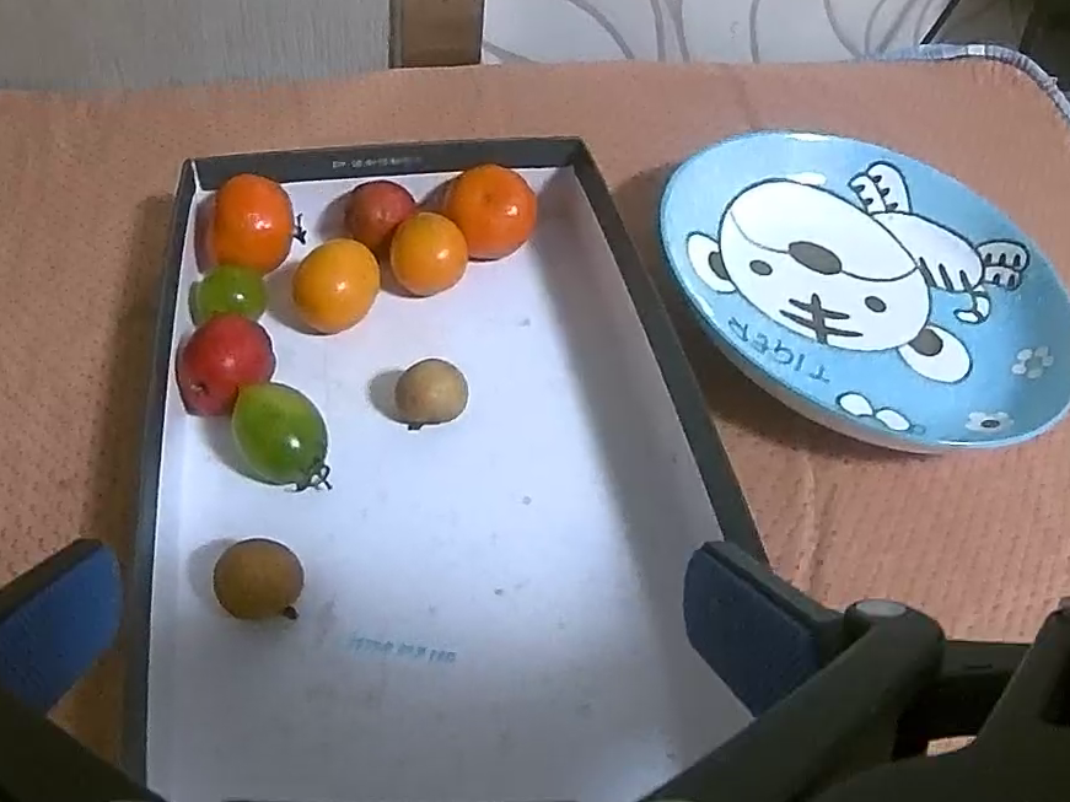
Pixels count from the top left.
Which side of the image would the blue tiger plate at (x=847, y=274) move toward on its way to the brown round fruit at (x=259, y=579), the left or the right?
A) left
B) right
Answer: A
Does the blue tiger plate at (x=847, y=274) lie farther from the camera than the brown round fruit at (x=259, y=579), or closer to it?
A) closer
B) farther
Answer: B
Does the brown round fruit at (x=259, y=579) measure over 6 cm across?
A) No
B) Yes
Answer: A
